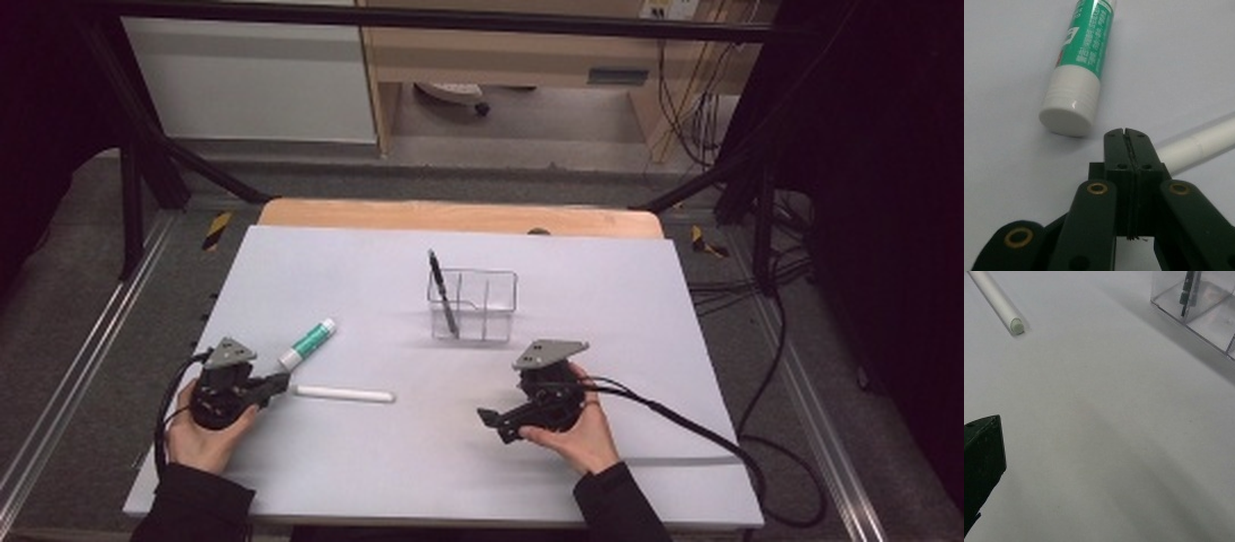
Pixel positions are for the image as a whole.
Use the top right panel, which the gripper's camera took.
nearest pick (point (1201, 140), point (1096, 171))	point (1096, 171)
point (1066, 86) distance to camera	0.11 meters
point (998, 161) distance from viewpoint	0.12 meters
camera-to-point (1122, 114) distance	0.14 meters
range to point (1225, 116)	0.14 meters
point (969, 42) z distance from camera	0.15 meters
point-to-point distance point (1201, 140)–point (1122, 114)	0.04 meters
